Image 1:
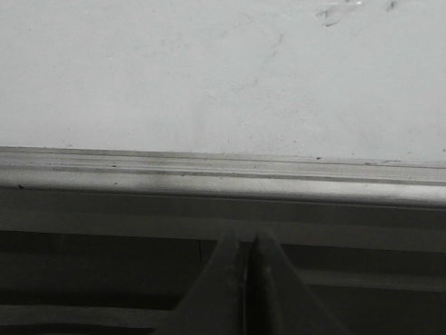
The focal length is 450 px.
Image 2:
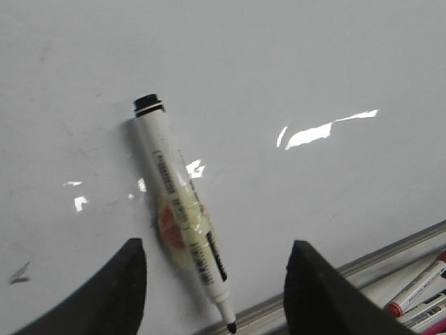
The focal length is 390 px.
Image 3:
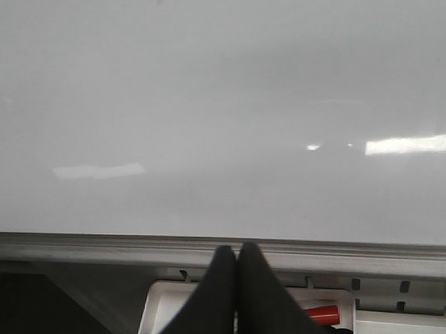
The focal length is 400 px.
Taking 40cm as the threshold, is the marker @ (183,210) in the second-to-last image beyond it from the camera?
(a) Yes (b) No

b

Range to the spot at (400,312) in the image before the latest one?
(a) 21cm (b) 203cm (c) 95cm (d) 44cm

d

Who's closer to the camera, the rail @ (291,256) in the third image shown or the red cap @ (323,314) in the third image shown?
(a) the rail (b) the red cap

a

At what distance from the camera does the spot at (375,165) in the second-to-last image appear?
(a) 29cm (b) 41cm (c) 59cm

a

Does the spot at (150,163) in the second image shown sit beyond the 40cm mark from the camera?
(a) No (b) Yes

a

